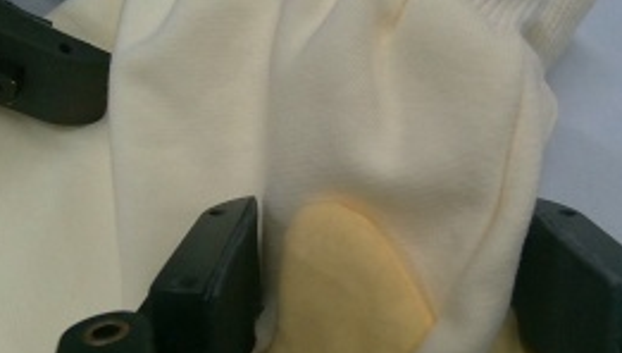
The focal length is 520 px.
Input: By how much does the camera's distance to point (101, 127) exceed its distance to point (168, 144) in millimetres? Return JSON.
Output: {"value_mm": 44}
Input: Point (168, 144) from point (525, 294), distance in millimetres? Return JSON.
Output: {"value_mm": 78}
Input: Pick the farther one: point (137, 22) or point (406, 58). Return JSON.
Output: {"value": "point (137, 22)"}
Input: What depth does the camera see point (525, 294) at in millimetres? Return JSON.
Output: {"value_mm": 85}
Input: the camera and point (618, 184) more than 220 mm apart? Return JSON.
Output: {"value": false}
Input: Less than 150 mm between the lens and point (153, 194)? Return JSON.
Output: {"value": true}
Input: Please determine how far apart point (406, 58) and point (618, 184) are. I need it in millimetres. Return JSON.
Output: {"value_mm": 63}
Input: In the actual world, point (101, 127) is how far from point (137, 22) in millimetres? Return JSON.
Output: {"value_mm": 44}
